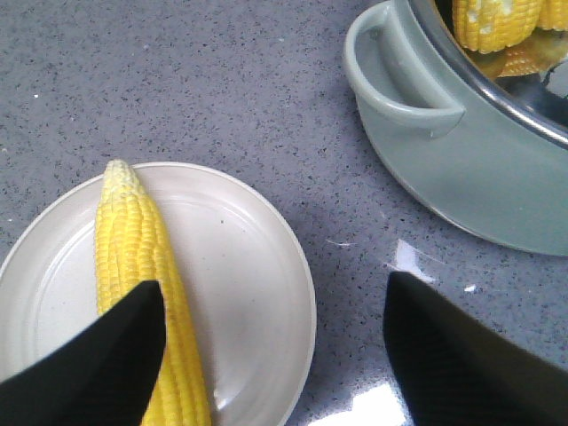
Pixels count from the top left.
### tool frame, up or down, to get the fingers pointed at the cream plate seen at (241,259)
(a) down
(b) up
a

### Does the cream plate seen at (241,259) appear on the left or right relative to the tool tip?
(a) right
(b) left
b

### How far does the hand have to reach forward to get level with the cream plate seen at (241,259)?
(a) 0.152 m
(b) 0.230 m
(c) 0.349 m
a

